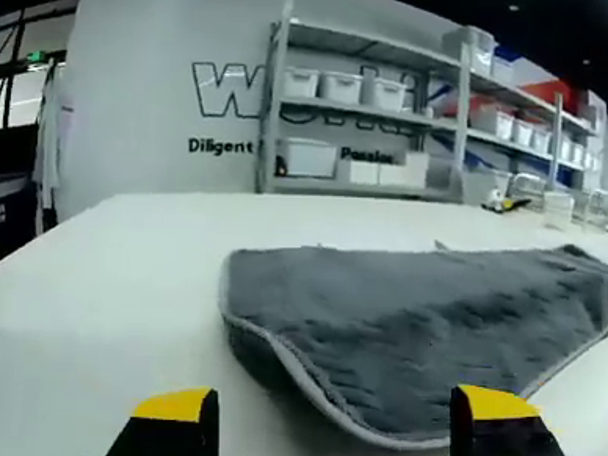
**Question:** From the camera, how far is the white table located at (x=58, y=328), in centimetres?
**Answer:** 21.2 centimetres

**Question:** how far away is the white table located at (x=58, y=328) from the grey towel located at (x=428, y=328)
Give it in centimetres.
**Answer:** 30.7 centimetres

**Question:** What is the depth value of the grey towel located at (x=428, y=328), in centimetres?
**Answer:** 24.4 centimetres

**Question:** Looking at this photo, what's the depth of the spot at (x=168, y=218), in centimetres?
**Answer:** 63.3 centimetres

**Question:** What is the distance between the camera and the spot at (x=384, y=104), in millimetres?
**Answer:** 2334 millimetres

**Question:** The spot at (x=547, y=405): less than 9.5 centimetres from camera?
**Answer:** Nope

